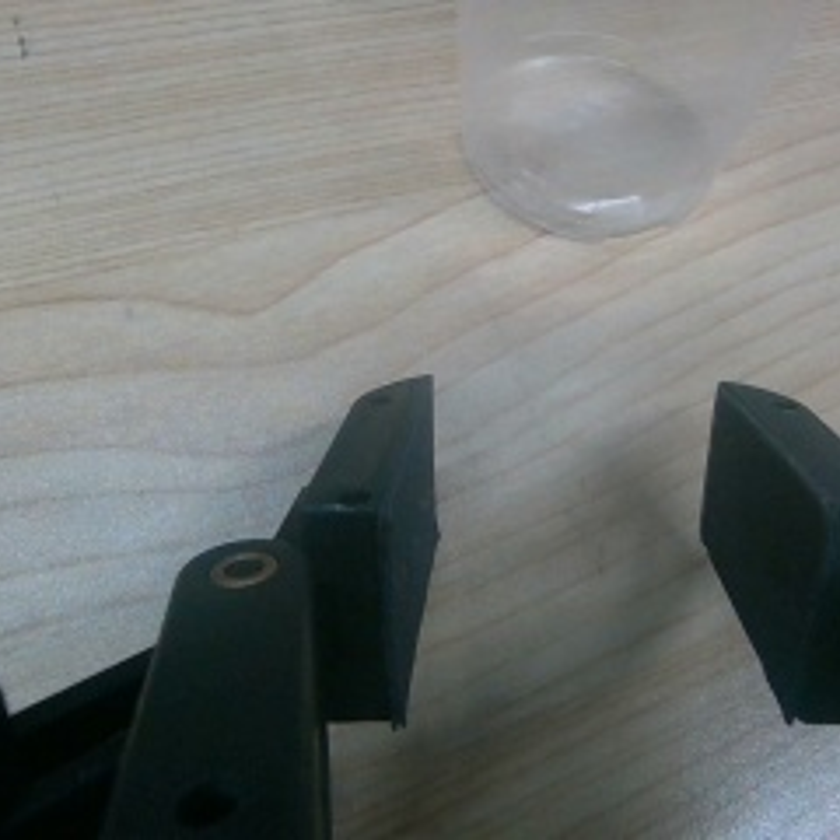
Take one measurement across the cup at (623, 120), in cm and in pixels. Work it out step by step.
Physical size ≈ 5.8 cm
Edge pixels: (463, 120), (747, 120)
Apparent size = 747 - 463 = 284 px
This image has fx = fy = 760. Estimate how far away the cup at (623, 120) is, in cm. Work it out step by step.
Distance from the camera = focal length × physical size / apparent size = 760 × 5.8 / 284 = 15.5 cm
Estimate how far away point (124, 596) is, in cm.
10.3
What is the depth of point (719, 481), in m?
0.095
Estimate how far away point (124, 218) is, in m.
0.129
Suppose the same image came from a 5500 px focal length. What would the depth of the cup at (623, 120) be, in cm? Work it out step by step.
Distance from the camera = focal length × physical size / apparent size = 5500 × 5.8 / 284 = 112.3 cm
